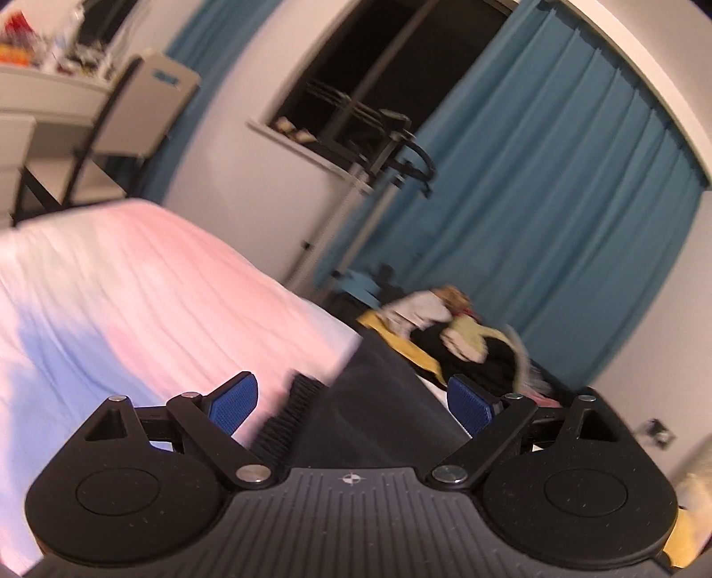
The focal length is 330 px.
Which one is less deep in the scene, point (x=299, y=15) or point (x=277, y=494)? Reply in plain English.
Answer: Point (x=277, y=494) is closest.
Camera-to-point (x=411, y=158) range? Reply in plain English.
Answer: Somewhere near 118.9 cm.
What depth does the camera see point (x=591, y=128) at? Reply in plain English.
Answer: 118.9 cm.
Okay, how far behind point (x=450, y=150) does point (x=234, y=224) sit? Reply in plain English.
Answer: The gap is 23.8 cm.
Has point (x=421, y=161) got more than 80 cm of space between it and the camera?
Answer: Yes
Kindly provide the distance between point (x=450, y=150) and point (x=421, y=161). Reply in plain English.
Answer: The distance is about 27.2 cm.
